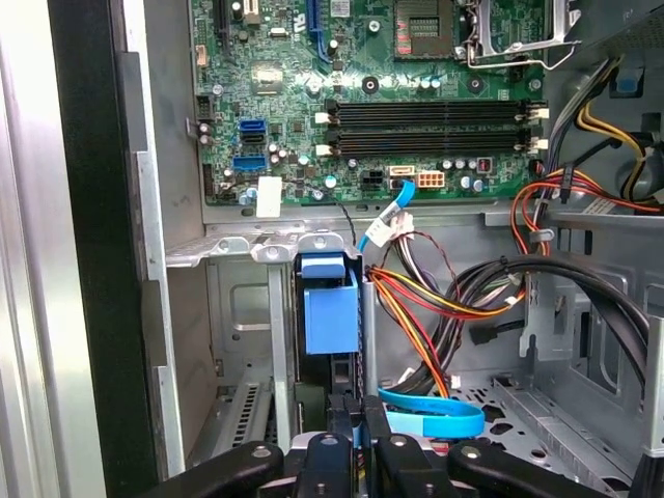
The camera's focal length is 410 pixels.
I'd like the distance from the camera to the surface at (545, 195). Give it in centimeters. 29.0 cm
depth check: the disk at (330, 312) vs the surface at (540, 106), which is farther The surface at (540, 106)
Estimate, in the real 3D scene, the distance from the disk at (330, 312) to the surface at (583, 75). Give it in centimeters. 28.0 cm
From the camera's point of view, how much farther is the surface at (583, 75) than the surface at (620, 326), in centimeters? 8.8 cm
